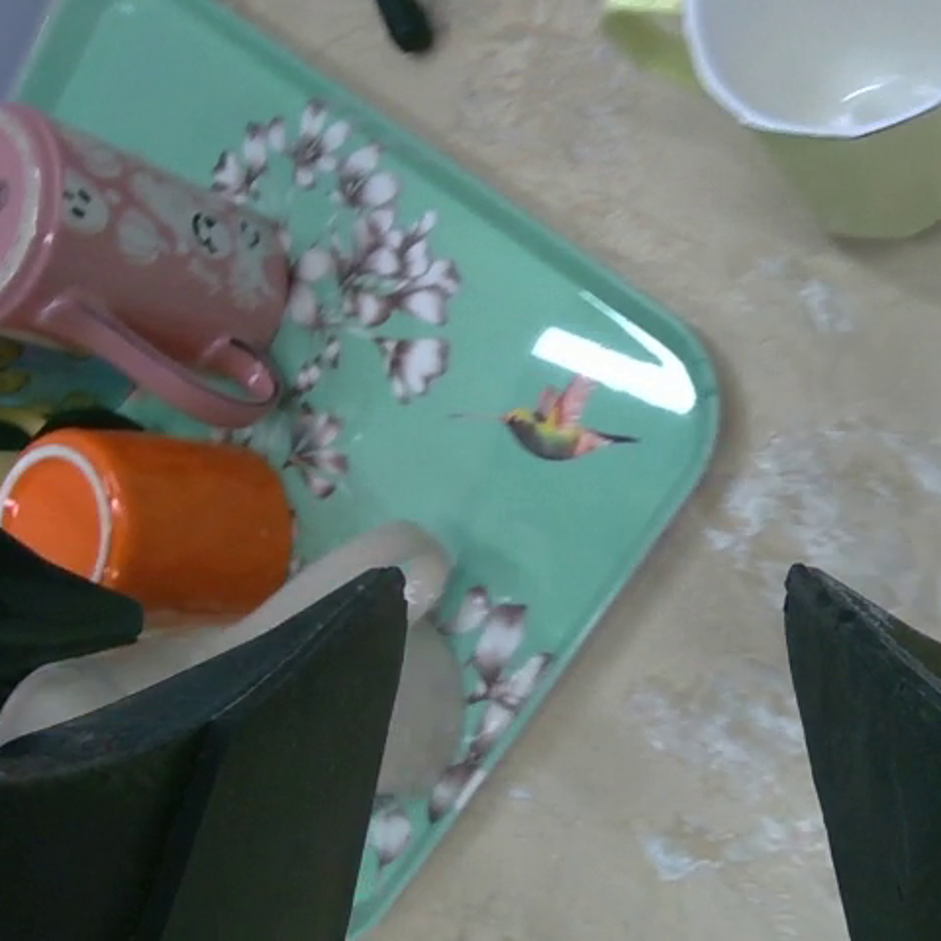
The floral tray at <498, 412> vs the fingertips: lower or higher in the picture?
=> Higher.
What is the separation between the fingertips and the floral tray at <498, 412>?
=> Approx. 21.5 centimetres.
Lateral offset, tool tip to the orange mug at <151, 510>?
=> 16.9 centimetres to the left.
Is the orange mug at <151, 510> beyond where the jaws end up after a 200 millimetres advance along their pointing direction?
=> Nope.
